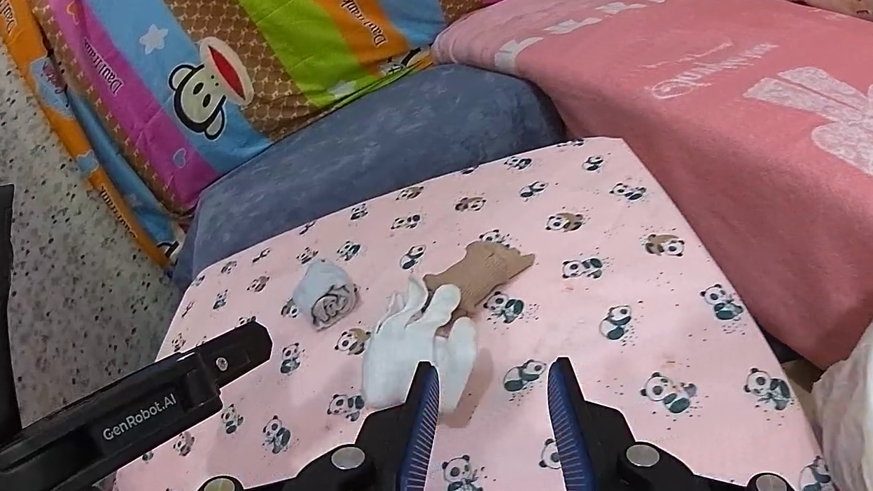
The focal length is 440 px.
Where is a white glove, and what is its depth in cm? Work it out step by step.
Position in the image: (406, 339)
Opposite edges: (372, 337), (473, 361)
Size in the image = √((473 − 372)² + (361 − 337)²) = 104 px
Physical size ≈ 7.3 cm
Depth = focal length × physical size / size in the image = 440 × 7.3 / 104 = 30.9 cm
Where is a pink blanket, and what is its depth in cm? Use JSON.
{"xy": [834, 155], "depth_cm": 30.9}
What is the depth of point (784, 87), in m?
0.412
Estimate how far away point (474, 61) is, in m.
0.865
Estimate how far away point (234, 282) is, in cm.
52.3
